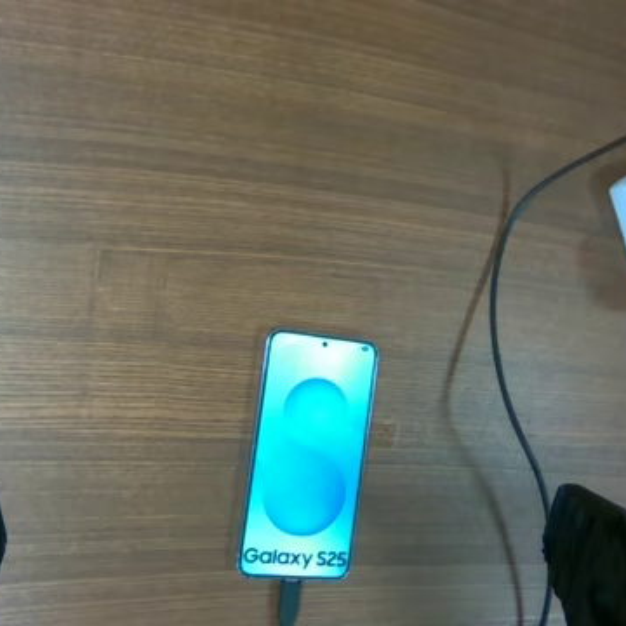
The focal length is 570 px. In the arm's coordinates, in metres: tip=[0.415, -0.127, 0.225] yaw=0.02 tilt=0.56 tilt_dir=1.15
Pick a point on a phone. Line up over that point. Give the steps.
Phone: at (320, 367)
Spot straight below the gripper: (172, 389)
Gap right in the picture ≈ 0.087 m
Gap up in the picture ≈ 0.013 m
Picture right, in the arm's axes = (cos(yaw), sin(yaw)) = (cos(0.02), sin(0.02)) = (1.000, 0.020)
Picture up, in the arm's axes = (-sin(yaw), cos(yaw)) = (-0.020, 1.000)
Move = gap right · picture right + gap up · picture up = 0.087 · (1.000, 0.020) + 0.013 · (-0.020, 1.000) = (0.087, 0.015) m
New position = tip + move = (0.415, -0.127) + (0.087, 0.015) = (0.502, -0.112) m
Length of the move = √(0.087² + 0.015²) = 0.088 m
Lined up before moving (within 0.02 m)? 0.088 ≥ 0.02, so no
